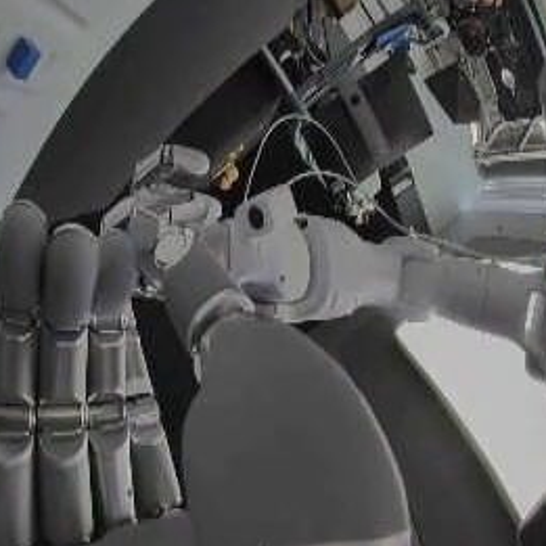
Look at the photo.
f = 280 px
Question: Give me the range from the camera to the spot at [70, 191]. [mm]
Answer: It's roughly 412 mm from the lens.

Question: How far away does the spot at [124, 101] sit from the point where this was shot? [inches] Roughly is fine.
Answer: Roughly 14 in from the viewpoint.

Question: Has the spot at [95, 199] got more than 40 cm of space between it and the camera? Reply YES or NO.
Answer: YES.

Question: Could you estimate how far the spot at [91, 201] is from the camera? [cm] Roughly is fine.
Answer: It's about 54 cm away.

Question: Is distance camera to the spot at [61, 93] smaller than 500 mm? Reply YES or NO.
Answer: YES.

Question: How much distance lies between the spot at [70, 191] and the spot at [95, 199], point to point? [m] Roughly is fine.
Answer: Around 0.15 m.

